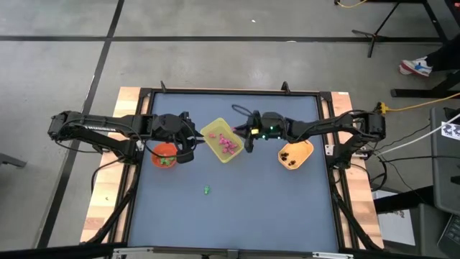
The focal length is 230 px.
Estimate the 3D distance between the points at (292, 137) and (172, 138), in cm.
42.7
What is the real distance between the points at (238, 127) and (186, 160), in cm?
27.2
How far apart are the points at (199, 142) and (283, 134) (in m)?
0.31
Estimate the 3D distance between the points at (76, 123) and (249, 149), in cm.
57.3
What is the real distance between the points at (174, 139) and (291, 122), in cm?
42.9
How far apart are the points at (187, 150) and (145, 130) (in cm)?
15.3
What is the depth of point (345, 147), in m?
0.87
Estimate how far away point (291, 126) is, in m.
0.84
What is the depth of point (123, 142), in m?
0.91
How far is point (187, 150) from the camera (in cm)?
78.2
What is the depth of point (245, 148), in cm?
87.2
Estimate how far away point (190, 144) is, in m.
0.81
